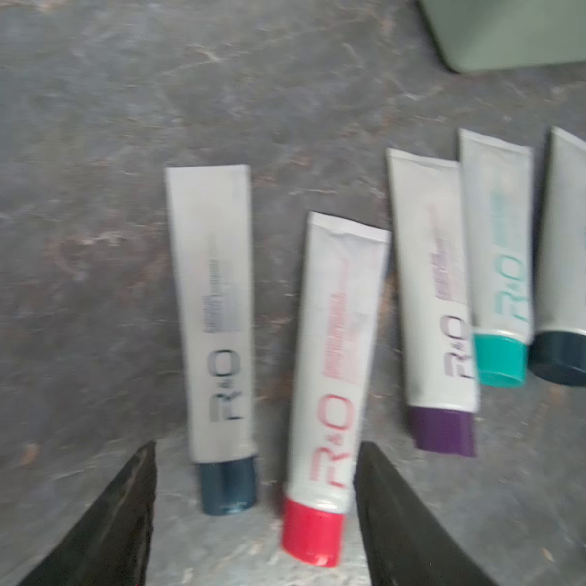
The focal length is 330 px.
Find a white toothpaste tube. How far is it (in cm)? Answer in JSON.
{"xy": [346, 247], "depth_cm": 18.9}
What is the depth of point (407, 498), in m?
0.072
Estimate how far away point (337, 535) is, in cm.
13.8
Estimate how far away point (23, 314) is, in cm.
17.3
